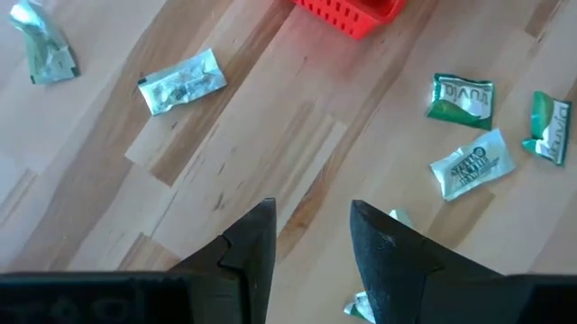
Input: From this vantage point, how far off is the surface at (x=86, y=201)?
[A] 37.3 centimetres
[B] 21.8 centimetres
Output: B
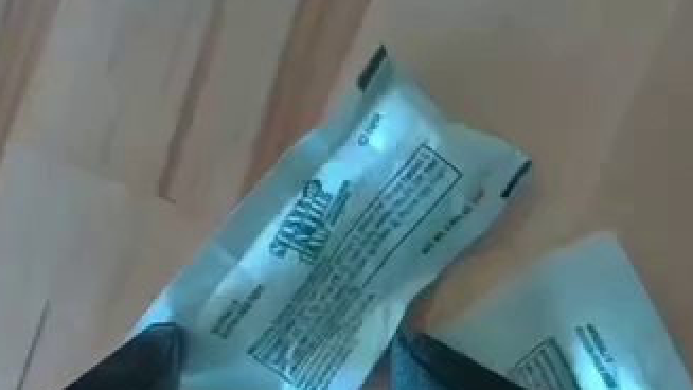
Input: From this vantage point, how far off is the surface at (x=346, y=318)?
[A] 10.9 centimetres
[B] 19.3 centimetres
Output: A
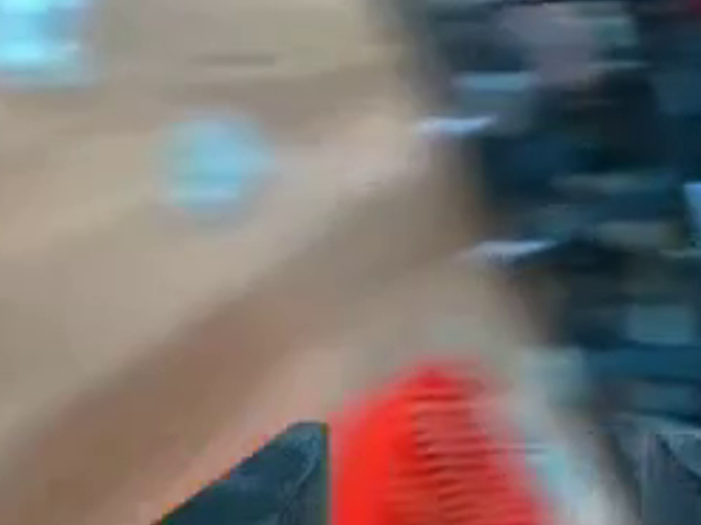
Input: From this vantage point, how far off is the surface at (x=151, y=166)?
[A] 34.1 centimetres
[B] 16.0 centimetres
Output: A
